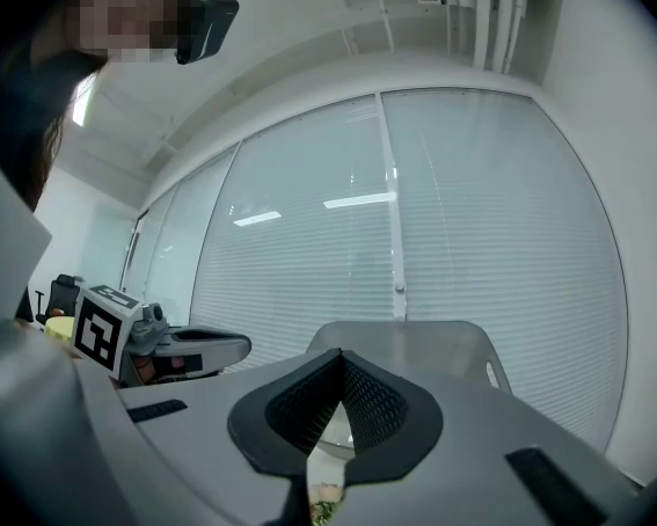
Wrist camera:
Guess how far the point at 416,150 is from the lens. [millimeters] 628 millimeters
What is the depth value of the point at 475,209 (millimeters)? 479 millimeters
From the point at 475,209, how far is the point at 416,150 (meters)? 0.365 meters
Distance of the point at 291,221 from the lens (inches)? 30.1 inches
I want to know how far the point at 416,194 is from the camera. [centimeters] 58.1 centimeters
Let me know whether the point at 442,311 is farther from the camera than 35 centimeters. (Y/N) Y
